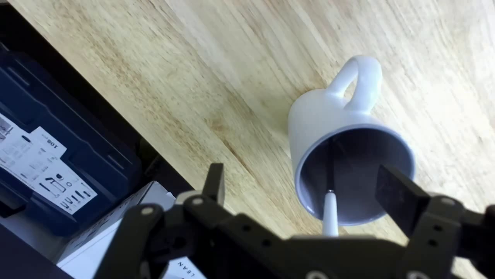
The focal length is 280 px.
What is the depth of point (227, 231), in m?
0.089
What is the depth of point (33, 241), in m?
0.641
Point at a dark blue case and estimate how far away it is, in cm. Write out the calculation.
Position in the image: (81, 132)
Opposite edges: (4, 183), (78, 103)
Apparent size = √((78 - 4)² + (183 - 103)²) = 109 px
Physical size ≈ 24.3 cm
Depth = focal length × physical size / apparent size = 280 × 24.3 / 109 = 62.4 cm
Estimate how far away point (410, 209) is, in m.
0.128
